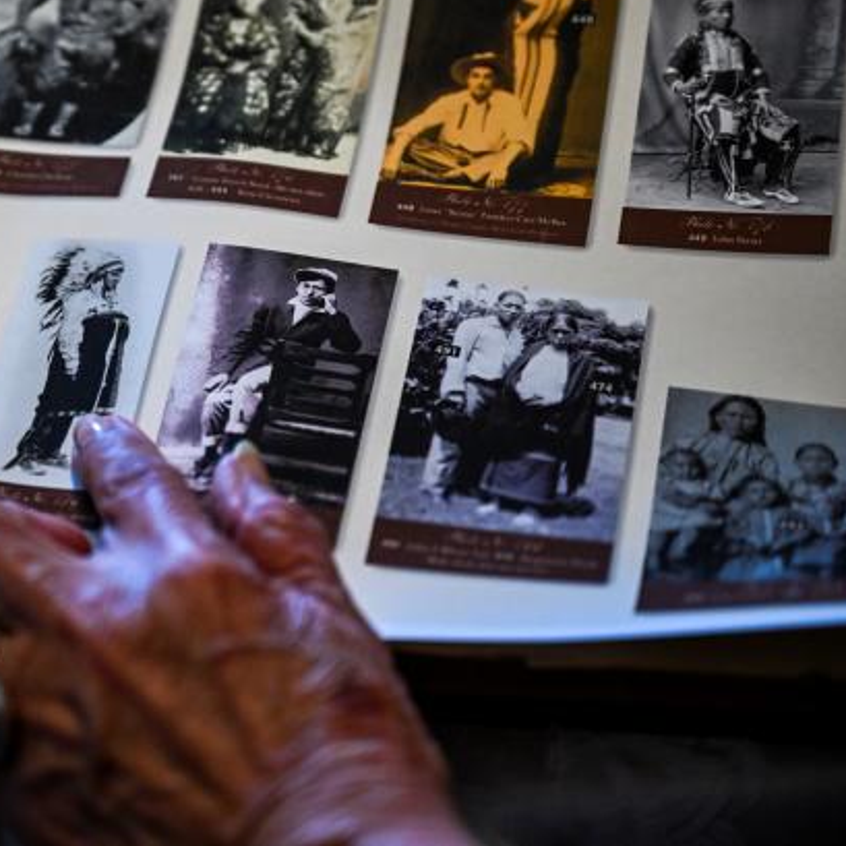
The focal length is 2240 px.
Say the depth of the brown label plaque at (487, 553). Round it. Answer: 44 centimeters
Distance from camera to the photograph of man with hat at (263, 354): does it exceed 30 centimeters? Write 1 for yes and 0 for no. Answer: 1
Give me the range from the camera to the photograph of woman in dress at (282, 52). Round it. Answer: 51 centimeters
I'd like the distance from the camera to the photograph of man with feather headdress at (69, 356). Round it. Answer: 48 centimeters
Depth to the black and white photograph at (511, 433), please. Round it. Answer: 46 centimeters
